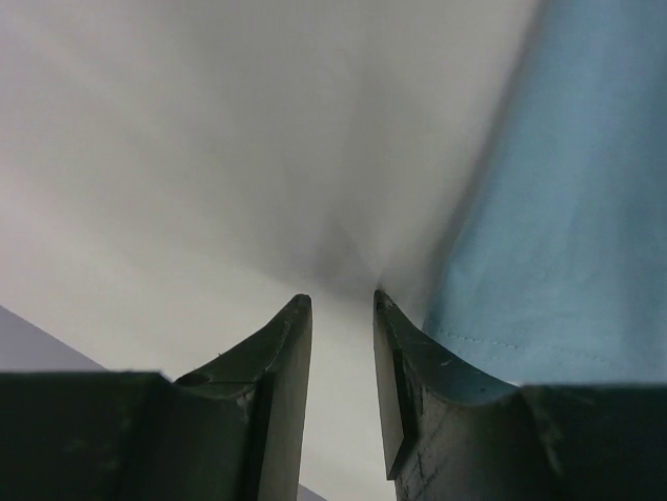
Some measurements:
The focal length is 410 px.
- Work out how far the surface at column 643, row 267 is from the surface at column 46, row 111. No need to be exact.
- The surface at column 46, row 111 lies at a distance from the surface at column 643, row 267 of about 197 millimeters.
- What's the distance from my viewpoint to the surface at column 561, row 277? No need to be exact.
- The surface at column 561, row 277 sits 134 millimeters from the camera.
- From the camera, how far is the surface at column 402, row 328? No need to be exact.
- Measured from the camera, the surface at column 402, row 328 is 106 millimeters away.
